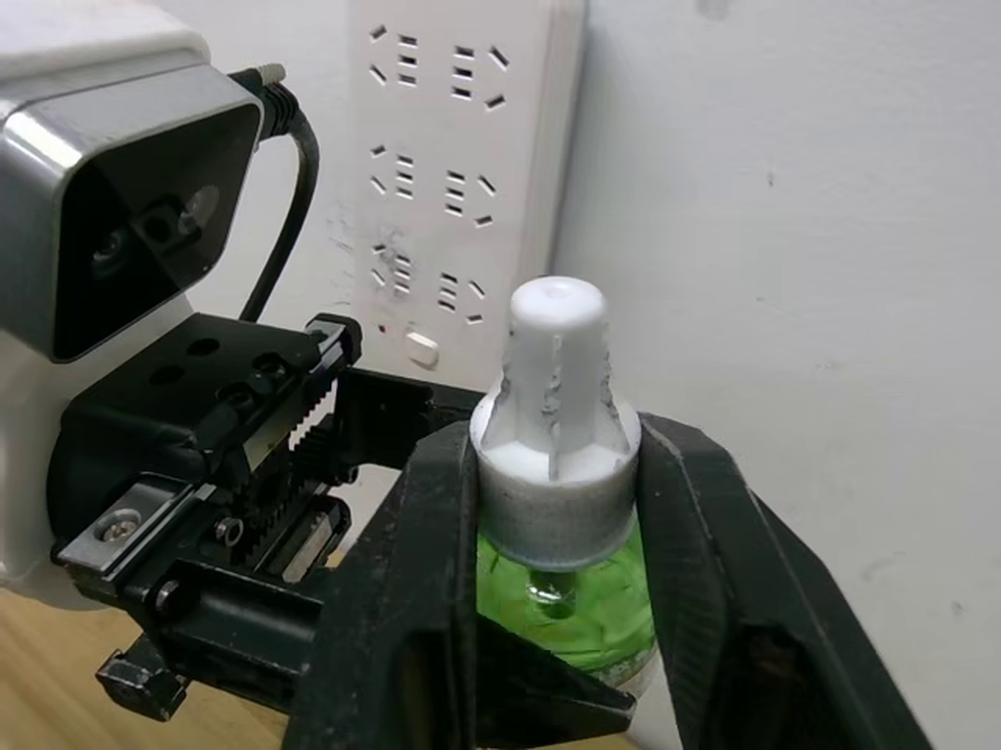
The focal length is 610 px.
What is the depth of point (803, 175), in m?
0.210
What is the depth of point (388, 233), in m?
0.269
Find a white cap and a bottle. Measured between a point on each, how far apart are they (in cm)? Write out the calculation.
White cap: pixel (554, 436), depth ≈ 8.4 cm
Bottle: pixel (560, 574), depth ≈ 9.8 cm
Offset across the image ≈ 2.3 cm
Depth offset = 9.8 - 8.4 = 1.4 cm
Distance = √(offset across the image² + depth offset²) = √(2.3² + 1.4²) = 2.7 cm
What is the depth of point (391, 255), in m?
0.274
